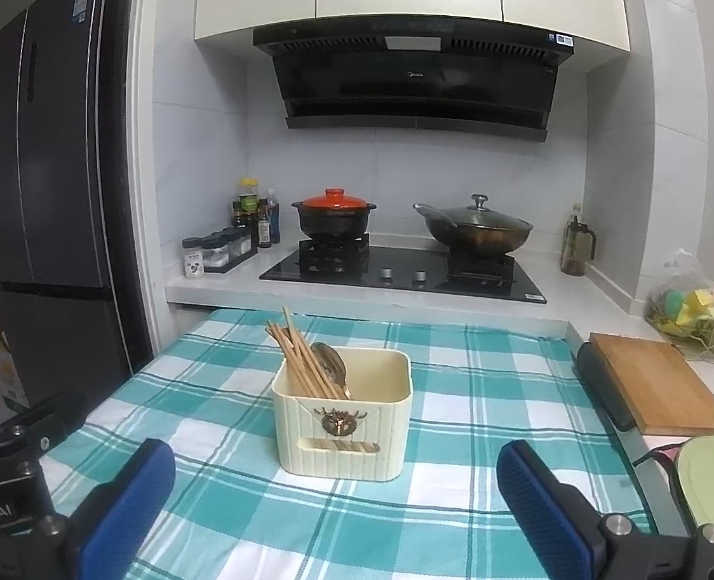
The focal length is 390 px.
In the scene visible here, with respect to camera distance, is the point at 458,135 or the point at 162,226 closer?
the point at 162,226

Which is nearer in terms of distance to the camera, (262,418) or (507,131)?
(262,418)

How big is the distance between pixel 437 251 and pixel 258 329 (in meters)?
0.72

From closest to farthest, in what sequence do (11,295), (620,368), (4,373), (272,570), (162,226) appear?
(272,570) < (620,368) < (162,226) < (11,295) < (4,373)

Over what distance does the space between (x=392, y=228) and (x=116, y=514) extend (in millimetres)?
1375

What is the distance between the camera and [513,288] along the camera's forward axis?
3.227ft

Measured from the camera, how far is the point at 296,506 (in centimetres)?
39.7

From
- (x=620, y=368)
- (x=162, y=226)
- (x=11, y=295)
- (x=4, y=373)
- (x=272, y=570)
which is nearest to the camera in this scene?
(x=272, y=570)

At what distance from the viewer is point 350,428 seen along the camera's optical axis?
414mm

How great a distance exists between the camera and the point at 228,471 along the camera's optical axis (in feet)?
1.45

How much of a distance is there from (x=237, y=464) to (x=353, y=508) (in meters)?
0.17

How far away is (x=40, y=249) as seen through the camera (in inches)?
38.15

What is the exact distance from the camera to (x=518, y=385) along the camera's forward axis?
0.65 meters

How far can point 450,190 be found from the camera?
1.32 metres

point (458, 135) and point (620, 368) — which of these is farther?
point (458, 135)

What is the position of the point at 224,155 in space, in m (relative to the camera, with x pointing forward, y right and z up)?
(1.223, -0.443, 0.467)

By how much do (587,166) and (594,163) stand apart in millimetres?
70

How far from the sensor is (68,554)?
5.1 cm

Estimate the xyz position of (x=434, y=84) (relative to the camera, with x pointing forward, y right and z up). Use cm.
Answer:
(106.7, 24.4, 63.3)

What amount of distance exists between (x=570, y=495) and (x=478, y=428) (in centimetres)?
49.8

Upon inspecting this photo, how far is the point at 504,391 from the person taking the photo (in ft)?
2.07

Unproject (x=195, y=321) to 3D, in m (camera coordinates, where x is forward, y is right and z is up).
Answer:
(0.998, -0.437, -0.080)

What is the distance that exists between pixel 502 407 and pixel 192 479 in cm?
48.0
